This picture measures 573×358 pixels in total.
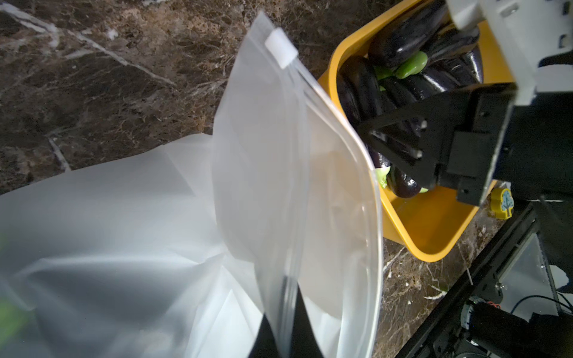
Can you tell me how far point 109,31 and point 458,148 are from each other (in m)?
0.29

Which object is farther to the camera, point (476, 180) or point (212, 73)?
point (212, 73)

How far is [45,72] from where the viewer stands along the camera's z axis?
0.545 ft

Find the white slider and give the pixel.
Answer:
[280, 48]

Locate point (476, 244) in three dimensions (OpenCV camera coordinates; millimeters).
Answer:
(370, 126, 379)

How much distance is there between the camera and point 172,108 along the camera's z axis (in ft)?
0.66

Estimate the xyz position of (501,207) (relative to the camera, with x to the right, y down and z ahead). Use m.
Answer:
(0.422, 0.061, 0.383)

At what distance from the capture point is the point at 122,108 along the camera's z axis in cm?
18.5

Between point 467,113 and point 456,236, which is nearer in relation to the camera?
point 467,113

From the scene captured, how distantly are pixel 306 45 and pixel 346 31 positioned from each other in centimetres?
7.3

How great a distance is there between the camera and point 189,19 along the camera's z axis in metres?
0.21

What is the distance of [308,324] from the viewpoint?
0.07 metres

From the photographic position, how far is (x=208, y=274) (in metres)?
0.20

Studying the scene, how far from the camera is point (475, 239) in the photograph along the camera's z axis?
379 mm

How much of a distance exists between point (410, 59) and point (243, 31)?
202 mm

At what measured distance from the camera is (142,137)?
0.622ft

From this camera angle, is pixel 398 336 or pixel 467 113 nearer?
pixel 467 113

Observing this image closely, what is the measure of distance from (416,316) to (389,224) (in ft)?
0.67
